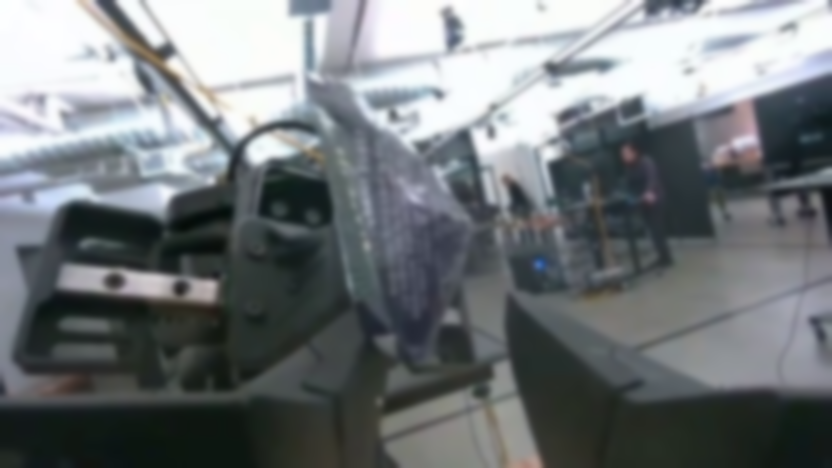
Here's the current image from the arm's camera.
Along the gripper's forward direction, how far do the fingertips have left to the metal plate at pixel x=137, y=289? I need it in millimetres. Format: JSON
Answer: {"result_mm": 34}
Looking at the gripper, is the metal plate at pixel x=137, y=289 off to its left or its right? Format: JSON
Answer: {"result": "left"}
